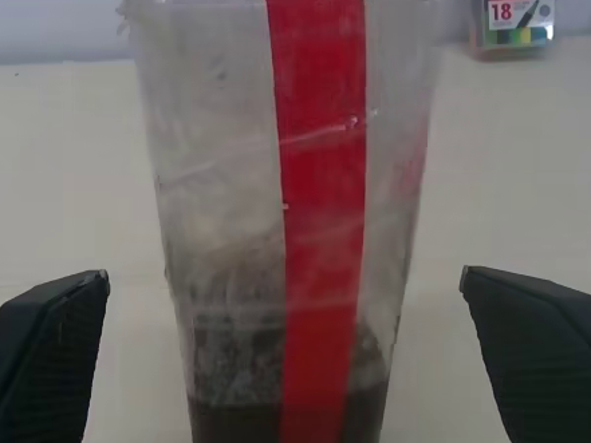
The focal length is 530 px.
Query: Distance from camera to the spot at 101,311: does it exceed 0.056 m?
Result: Yes.
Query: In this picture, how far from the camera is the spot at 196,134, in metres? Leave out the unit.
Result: 0.079
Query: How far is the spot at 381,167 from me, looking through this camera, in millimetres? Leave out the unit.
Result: 84
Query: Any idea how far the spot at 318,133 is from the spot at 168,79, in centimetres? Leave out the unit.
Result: 2.3
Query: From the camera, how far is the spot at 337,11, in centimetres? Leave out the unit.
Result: 7.4
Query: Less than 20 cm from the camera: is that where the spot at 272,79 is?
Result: Yes.
